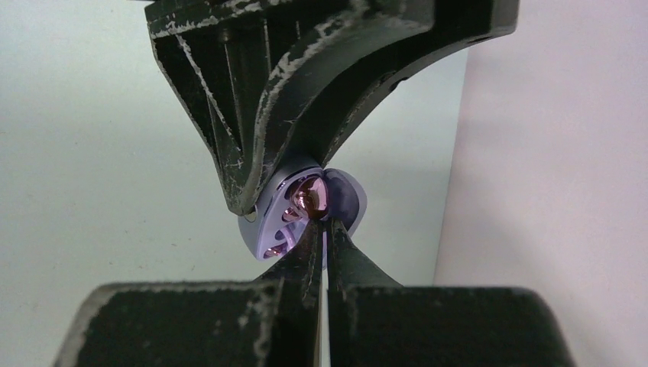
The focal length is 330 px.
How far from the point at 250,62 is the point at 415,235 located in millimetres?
554

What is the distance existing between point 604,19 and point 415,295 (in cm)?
61.9

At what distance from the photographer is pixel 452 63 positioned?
23.44 inches

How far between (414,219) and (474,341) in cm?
58.6

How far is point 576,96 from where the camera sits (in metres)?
0.478

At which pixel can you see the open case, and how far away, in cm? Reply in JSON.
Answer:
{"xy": [267, 225], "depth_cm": 14.7}

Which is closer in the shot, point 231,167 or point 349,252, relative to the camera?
point 349,252

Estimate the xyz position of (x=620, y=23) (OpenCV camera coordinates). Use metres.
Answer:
(0.399, -0.219, 0.443)

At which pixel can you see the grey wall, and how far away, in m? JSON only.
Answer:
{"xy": [550, 153], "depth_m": 0.501}

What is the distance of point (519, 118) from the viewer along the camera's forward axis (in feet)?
1.778

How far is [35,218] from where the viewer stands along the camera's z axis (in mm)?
307

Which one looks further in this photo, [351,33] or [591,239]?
[591,239]

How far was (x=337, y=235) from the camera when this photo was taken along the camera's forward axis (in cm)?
11.4

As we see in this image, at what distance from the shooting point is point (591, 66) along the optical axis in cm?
46.5

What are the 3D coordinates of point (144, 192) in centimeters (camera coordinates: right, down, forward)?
(-19.7, 0.8, 35.3)

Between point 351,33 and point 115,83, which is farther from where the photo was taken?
point 115,83

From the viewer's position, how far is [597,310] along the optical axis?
0.446 m

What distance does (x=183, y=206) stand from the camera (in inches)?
14.84

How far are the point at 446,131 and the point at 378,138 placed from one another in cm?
16.9
